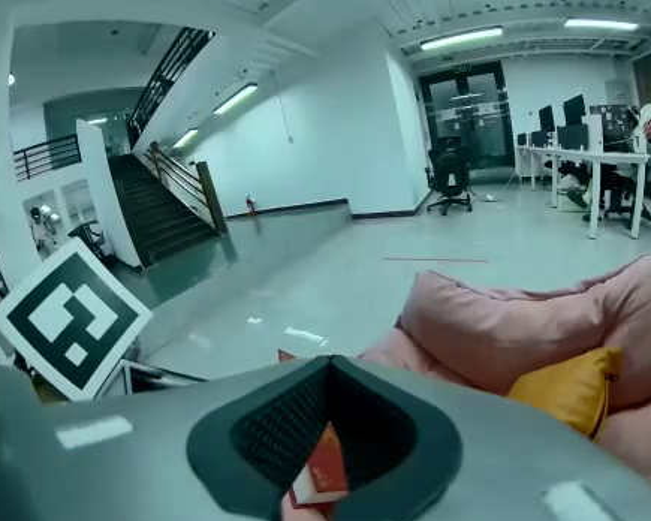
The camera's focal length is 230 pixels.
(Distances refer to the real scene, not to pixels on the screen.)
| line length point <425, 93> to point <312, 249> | 4.71 m |
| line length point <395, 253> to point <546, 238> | 1.47 m |
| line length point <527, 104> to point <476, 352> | 5.76 m |
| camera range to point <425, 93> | 4.18 m |
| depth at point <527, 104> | 2.99 m |
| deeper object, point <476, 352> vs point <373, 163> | point <373, 163> |
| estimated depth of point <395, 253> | 2.12 m |
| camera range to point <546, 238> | 1.54 m |
